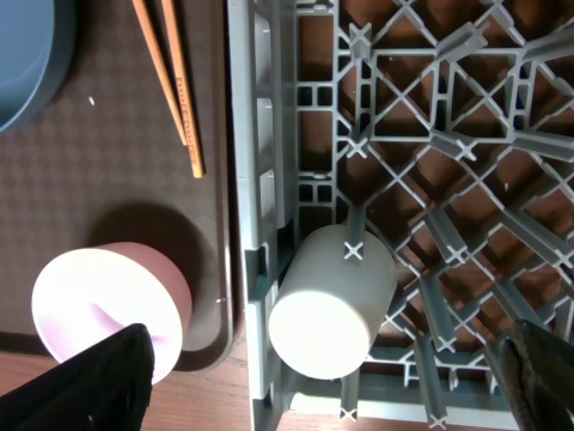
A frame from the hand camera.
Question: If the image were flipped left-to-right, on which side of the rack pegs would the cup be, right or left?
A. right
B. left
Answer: A. right

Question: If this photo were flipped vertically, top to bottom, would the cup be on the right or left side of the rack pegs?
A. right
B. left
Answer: B. left

